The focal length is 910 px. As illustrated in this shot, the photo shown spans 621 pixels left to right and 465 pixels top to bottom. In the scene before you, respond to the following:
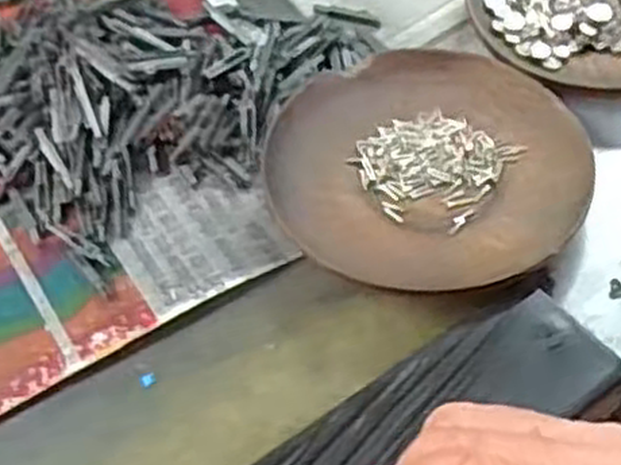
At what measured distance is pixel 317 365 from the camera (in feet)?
0.990

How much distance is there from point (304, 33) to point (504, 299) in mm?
156

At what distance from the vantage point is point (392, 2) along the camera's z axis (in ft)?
1.344

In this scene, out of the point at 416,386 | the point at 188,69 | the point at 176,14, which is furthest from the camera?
the point at 176,14

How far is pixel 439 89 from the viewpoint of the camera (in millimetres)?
357

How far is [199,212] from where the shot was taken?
347mm

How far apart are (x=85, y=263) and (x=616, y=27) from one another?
0.225m

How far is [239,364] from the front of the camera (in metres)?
0.306

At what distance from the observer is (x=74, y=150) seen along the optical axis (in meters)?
0.362

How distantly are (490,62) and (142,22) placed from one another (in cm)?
14.8

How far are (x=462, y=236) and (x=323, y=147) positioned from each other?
6.4 cm

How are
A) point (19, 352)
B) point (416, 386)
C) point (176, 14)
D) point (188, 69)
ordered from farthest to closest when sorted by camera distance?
1. point (176, 14)
2. point (188, 69)
3. point (19, 352)
4. point (416, 386)

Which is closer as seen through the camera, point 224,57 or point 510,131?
point 510,131

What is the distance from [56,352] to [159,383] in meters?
0.038

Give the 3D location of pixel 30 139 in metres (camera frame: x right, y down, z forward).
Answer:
(-0.104, -0.034, 0.371)

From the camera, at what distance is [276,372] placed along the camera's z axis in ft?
0.992

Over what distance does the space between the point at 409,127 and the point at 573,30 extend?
82mm

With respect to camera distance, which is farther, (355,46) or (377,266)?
(355,46)

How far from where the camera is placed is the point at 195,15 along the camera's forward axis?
410mm

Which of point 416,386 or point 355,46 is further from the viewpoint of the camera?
point 355,46

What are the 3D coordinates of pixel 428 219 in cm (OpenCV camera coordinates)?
(4.2, -0.5, 32.1)

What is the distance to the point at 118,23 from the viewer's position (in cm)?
40.2

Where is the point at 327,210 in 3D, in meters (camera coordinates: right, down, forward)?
(0.007, -0.007, 0.321)
